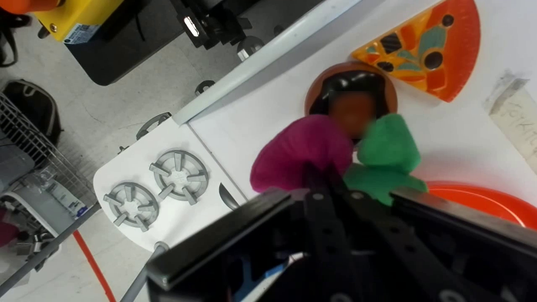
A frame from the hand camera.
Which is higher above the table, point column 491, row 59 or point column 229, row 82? Point column 229, row 82 is higher.
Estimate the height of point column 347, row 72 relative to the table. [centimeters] Its height is 1.8 centimetres.
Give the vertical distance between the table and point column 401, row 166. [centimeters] It's 6.3 centimetres up.
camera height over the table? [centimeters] The camera is at 22.1 centimetres.
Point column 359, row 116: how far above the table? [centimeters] It's 2.7 centimetres up.
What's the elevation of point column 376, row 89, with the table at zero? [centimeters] Its height is 2.0 centimetres.
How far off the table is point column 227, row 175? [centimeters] It's 0.0 centimetres up.
